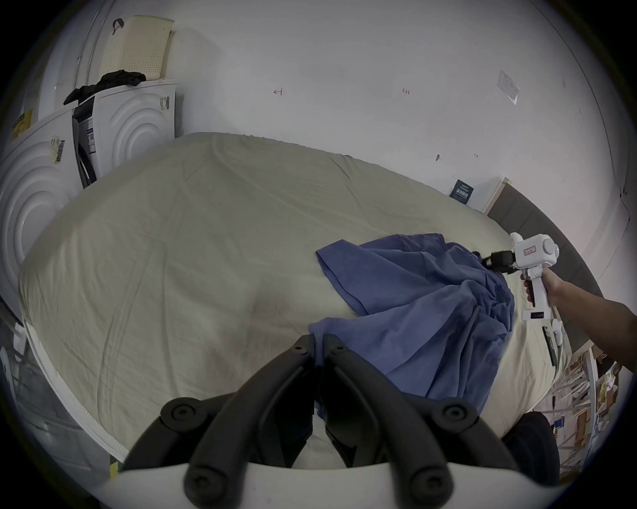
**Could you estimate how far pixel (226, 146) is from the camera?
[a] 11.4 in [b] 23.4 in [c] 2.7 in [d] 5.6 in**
[b] 23.4 in

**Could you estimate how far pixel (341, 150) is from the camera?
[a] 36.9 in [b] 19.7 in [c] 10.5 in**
[a] 36.9 in

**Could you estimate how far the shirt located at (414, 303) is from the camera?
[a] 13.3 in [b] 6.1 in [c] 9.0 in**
[c] 9.0 in

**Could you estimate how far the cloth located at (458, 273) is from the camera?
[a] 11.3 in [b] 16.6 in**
[a] 11.3 in

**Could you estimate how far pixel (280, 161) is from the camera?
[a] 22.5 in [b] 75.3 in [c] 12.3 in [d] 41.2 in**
[a] 22.5 in

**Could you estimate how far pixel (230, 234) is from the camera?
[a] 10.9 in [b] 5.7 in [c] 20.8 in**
[a] 10.9 in

